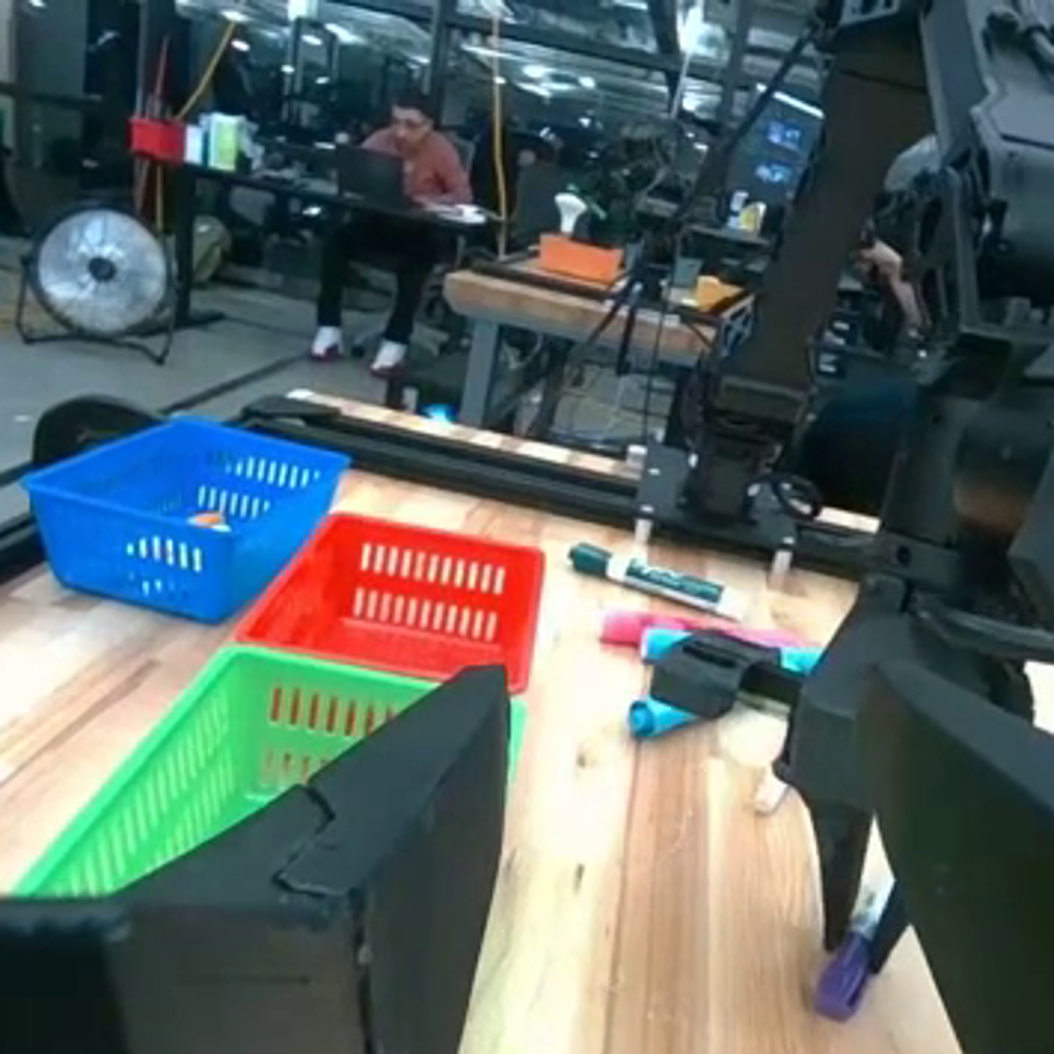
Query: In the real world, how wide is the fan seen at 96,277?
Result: The breadth of the fan seen at 96,277 is about 52.4 centimeters.
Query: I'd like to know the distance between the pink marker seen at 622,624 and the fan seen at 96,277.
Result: A straight line from the pink marker seen at 622,624 to the fan seen at 96,277 would be 371.6 centimeters long.
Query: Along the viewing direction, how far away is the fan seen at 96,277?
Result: Along the camera's viewing axis, the fan seen at 96,277 is 357.0 centimeters out.
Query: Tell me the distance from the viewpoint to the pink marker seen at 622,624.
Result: From where the picture was taken, the pink marker seen at 622,624 is about 55.9 centimeters away.
